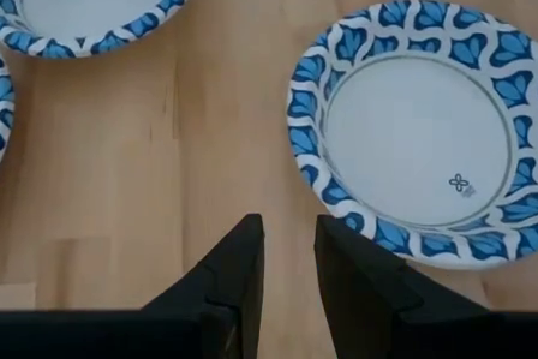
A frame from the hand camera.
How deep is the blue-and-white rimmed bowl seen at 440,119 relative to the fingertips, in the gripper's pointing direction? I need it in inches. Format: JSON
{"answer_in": 7.0}

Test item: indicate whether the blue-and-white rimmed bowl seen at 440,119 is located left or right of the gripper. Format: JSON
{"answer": "right"}

